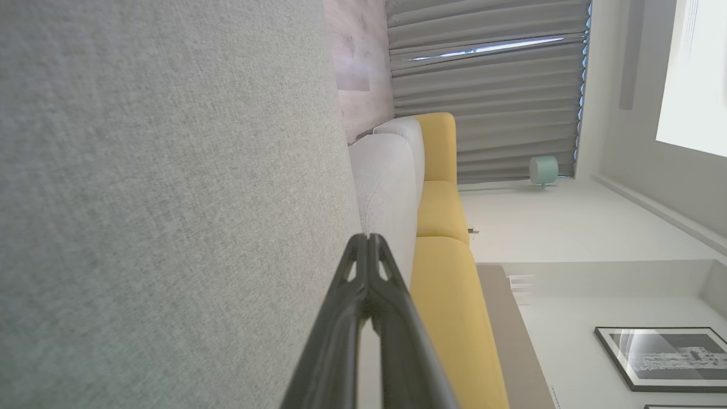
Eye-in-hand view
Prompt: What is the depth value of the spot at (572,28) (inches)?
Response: 117.3 in.

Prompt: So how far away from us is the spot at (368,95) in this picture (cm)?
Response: 219.1 cm.

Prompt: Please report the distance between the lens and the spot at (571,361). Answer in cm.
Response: 144.2 cm.

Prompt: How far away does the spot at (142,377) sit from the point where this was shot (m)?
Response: 0.104 m.

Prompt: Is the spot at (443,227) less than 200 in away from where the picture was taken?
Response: Yep.

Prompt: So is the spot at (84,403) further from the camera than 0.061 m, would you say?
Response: Yep.

